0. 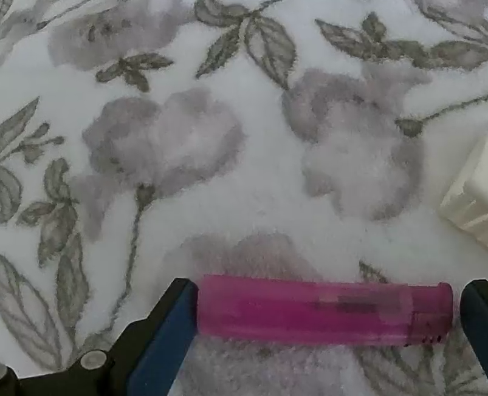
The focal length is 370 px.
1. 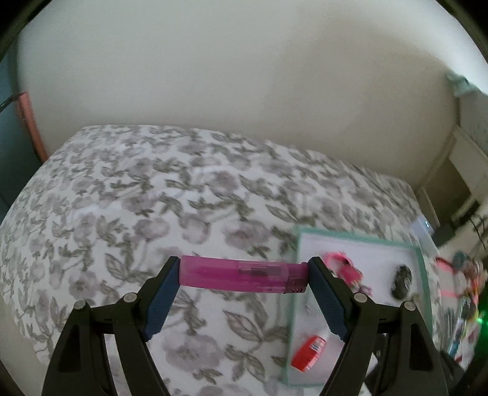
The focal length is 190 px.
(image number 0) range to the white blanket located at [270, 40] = 15.0 centimeters
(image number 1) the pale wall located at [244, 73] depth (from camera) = 42.4 centimeters
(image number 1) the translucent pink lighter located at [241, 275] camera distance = 10.4 centimeters
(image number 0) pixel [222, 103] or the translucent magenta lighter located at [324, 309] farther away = Pixel [222, 103]
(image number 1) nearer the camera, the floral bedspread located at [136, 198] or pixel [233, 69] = The floral bedspread located at [136, 198]
